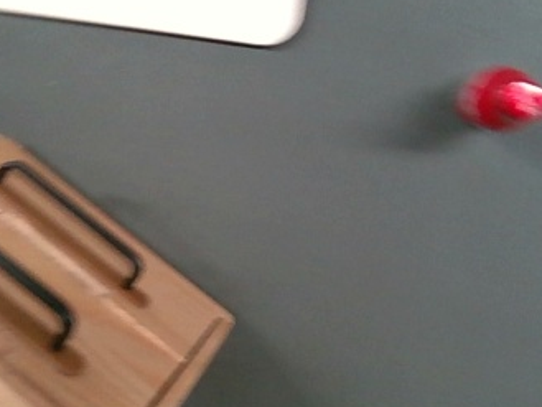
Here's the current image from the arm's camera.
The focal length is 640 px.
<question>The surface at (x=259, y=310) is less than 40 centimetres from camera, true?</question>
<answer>no</answer>
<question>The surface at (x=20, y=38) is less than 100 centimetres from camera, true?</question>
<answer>yes</answer>
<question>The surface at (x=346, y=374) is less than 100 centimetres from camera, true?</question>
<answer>yes</answer>
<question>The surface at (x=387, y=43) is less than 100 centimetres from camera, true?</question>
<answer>yes</answer>
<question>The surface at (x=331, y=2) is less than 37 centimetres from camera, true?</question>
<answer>no</answer>
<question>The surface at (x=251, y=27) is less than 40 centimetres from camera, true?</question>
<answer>no</answer>
